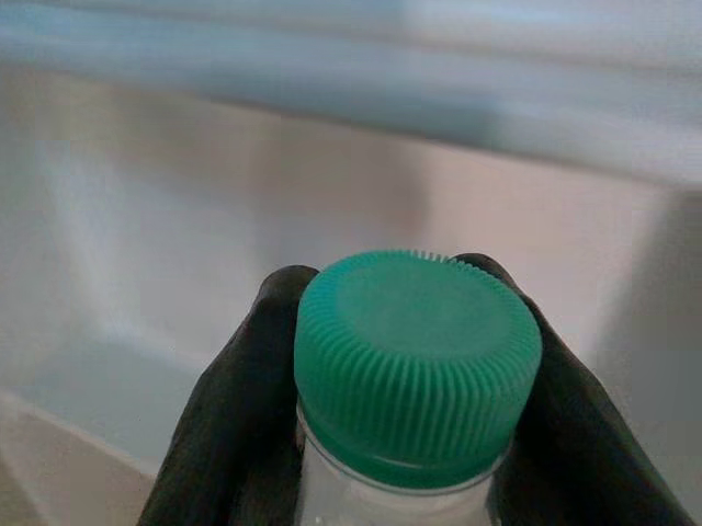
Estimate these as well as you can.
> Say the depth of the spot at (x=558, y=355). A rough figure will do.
About 6 centimetres from the camera.
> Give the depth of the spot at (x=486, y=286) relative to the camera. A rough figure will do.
Close to 7 centimetres.
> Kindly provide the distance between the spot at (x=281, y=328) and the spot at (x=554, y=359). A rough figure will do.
About 4 centimetres, straight-line.
